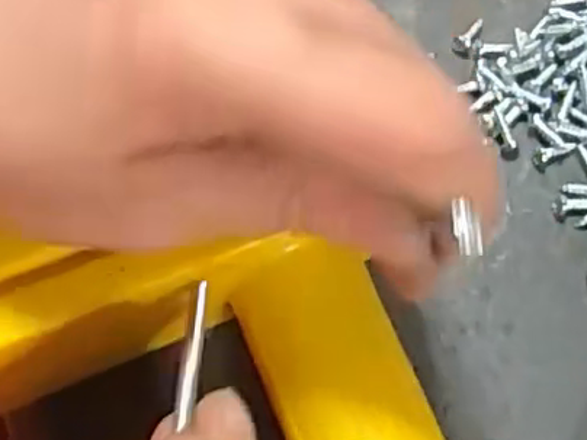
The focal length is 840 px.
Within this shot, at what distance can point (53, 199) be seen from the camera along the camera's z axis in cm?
15.5

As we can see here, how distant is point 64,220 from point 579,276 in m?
0.144

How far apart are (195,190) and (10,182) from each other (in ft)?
0.105

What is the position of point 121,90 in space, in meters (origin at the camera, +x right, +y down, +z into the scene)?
(-0.027, -0.021, 0.136)

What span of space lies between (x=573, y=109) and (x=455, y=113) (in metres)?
0.131

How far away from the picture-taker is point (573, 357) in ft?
0.736

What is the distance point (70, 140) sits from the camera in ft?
0.477

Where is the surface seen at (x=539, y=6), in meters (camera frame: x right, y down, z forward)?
(0.079, -0.068, 0.260)

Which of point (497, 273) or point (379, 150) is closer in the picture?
point (379, 150)

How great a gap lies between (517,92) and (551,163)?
0.079 ft

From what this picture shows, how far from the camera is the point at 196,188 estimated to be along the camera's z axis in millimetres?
152

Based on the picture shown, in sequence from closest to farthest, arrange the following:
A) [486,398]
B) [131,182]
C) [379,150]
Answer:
[379,150] < [131,182] < [486,398]

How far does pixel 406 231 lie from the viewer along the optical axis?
0.492 ft

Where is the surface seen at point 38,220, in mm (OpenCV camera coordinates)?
(-45, 0, 159)

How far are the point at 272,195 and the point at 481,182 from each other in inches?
1.54

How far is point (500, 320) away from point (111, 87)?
0.136m

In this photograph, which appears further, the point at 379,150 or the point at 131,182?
the point at 131,182

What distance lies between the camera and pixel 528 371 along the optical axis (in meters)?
0.224

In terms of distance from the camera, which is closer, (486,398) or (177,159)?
(177,159)

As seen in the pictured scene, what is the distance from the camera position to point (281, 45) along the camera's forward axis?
0.131 m

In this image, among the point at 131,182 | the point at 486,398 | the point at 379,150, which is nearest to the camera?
the point at 379,150

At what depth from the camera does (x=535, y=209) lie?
0.241 meters

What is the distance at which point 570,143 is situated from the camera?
24.3cm
